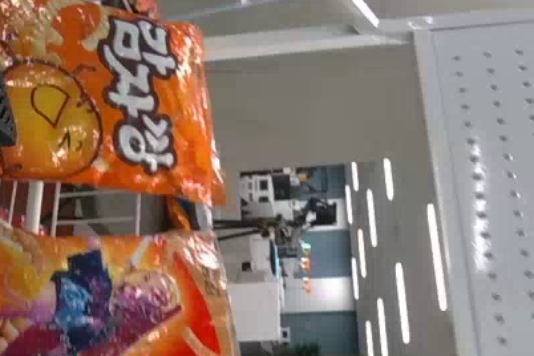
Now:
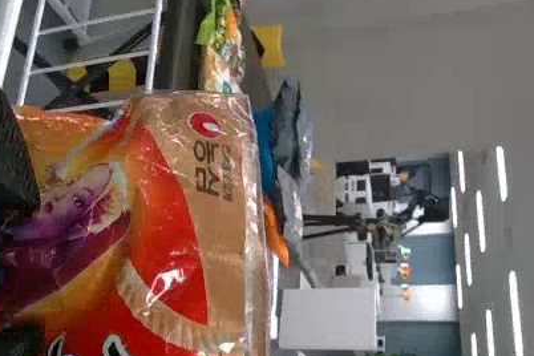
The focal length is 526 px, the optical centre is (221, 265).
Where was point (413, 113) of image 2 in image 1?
[306, 133]
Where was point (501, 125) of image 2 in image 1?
[377, 144]
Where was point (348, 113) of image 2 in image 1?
[251, 132]
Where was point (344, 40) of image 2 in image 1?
[246, 71]
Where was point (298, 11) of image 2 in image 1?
hidden
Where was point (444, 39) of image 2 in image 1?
[328, 74]
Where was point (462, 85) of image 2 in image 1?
[345, 112]
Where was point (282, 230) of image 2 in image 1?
hidden
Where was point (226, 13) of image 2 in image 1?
hidden
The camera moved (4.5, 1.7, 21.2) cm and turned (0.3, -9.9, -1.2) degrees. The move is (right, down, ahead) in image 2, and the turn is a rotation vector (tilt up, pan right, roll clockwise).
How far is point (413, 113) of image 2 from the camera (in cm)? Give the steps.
In image 1: (306, 133)
Lens distortion: small
With the camera's turn undone = (306, 133) rotated by (-0.3, 9.9, 1.2) degrees = (406, 133)
Shift in y = 133 - 113 = 20 px
Pixels from centre = 133 - 265 = -132 px
Depth = (focal length * move down - pixels from centre * move ahead) / shift = (526 * 1.7 - (-132) * 21.2) / 20 = (894.2 - (-2798.4)) / 20 = 3692.6 / 20 = 184.6 cm
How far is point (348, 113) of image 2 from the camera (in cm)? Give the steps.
In image 1: (251, 132)
Lens distortion: small
With the camera's turn undone = (251, 132) rotated by (-0.3, 9.9, 1.2) degrees = (347, 133)
Shift in y = 133 - 113 = 20 px
Pixels from centre = 133 - 265 = -132 px
Depth = (focal length * move down - pixels from centre * move ahead) / shift = (526 * 1.7 - (-132) * 21.2) / 20 = (894.2 - (-2798.4)) / 20 = 3692.6 / 20 = 184.6 cm
